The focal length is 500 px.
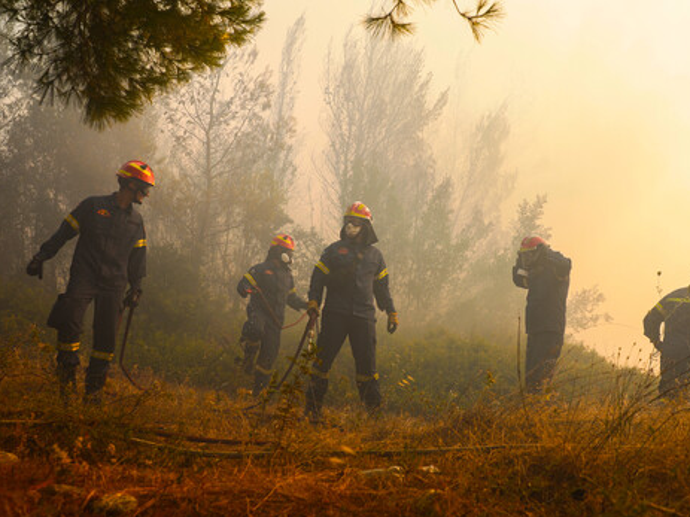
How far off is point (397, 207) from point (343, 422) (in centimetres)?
1640

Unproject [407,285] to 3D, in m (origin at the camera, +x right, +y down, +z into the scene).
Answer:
(2.45, 1.04, 19.39)

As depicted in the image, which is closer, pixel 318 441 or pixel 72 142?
pixel 318 441

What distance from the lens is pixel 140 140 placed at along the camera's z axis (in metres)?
18.0

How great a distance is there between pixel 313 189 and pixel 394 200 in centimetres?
816

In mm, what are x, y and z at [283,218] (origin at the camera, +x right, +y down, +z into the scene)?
(-2267, -1513, 18875)

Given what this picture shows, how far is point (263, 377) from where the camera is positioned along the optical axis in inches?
295

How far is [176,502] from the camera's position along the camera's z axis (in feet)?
6.66

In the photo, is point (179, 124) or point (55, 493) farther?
point (179, 124)

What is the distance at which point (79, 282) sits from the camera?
4919 millimetres

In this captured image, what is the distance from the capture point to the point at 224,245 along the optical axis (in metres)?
19.4

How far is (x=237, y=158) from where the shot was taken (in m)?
20.9

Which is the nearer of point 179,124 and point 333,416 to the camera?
point 333,416

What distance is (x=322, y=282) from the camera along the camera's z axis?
5.96 metres

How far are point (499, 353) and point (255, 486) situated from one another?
30.8 ft

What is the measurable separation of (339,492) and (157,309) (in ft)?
34.8

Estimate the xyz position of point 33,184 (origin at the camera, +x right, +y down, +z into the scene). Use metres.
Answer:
(-10.01, -2.41, 16.64)

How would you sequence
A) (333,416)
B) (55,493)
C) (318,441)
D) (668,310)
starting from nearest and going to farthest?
(55,493)
(318,441)
(333,416)
(668,310)

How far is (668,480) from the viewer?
2371mm

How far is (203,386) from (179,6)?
6.10m

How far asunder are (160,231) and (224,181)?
3524mm

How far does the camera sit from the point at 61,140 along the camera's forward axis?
55.3ft

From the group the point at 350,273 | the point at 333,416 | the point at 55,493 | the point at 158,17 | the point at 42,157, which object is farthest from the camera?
the point at 42,157
